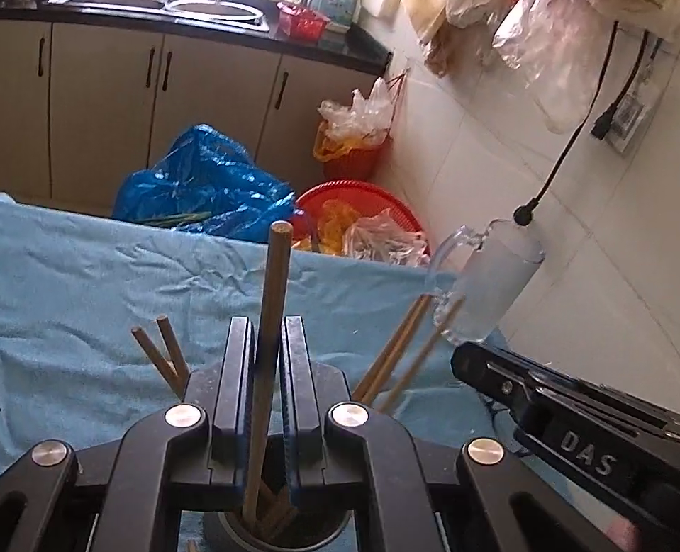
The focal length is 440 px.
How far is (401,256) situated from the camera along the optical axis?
0.924 metres

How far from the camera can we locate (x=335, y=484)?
7.3cm

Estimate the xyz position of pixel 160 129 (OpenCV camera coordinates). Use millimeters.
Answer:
(-577, -472, 1271)

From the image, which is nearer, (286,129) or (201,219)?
(201,219)

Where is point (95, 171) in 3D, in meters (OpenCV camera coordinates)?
(-0.846, -0.353, 1.314)

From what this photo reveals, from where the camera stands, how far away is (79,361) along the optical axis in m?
0.340

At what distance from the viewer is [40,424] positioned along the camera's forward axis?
0.927 feet

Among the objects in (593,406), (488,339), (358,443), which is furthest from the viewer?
(488,339)

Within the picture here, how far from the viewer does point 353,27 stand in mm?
1535

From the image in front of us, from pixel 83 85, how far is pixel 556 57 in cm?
129.5

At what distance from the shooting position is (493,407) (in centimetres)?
47.4

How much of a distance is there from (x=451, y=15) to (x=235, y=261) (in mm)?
682

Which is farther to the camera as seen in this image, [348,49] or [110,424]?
[348,49]

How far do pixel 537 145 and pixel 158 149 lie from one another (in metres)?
1.160

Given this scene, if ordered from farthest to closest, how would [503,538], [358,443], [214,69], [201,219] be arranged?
[214,69]
[201,219]
[358,443]
[503,538]

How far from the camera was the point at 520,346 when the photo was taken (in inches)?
28.33

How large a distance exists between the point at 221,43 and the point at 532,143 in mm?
937

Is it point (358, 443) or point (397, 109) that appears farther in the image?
point (397, 109)

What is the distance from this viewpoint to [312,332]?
479 mm

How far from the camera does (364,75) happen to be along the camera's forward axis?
1307mm

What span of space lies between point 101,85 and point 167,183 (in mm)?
659

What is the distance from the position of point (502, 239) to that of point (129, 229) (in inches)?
17.82

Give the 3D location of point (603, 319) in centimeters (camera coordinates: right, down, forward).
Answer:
(39.2, 7.5, 55.9)
